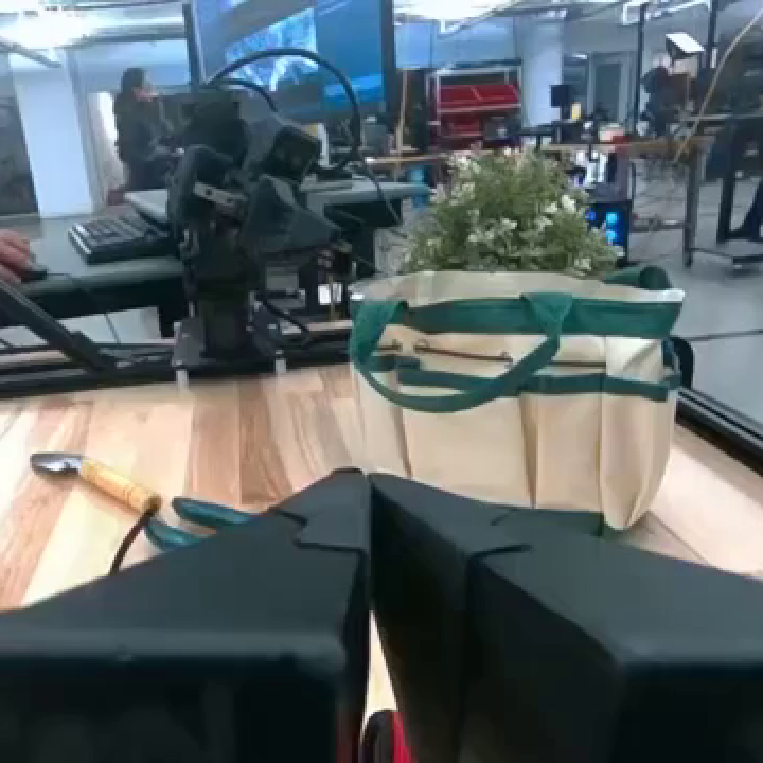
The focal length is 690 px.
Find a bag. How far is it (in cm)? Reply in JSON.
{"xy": [516, 363], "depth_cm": 39.1}
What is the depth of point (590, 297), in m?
0.381
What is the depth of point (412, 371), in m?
0.409
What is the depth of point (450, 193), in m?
0.582
